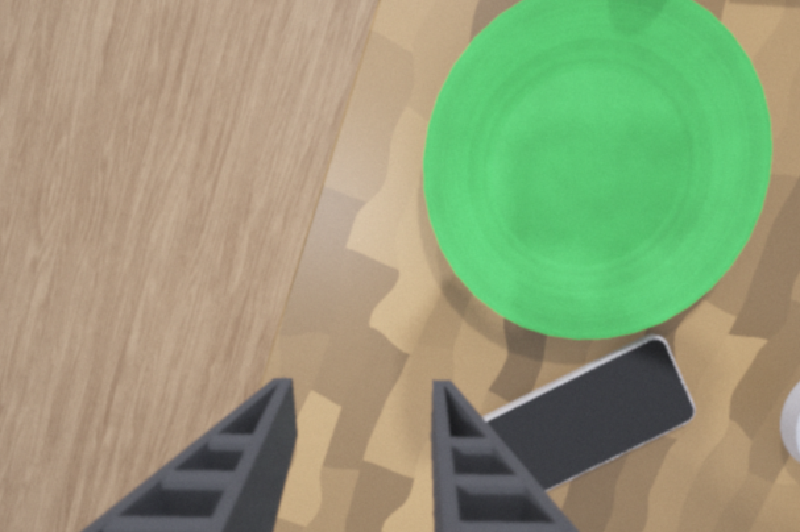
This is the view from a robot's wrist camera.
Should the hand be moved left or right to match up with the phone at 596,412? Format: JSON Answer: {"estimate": "right"}
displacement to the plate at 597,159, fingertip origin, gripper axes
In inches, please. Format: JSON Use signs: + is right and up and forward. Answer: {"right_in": 5, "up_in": 0, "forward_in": 11}
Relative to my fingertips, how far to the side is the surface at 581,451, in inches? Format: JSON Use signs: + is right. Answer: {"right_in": 6}
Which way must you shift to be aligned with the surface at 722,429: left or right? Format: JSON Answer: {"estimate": "right"}
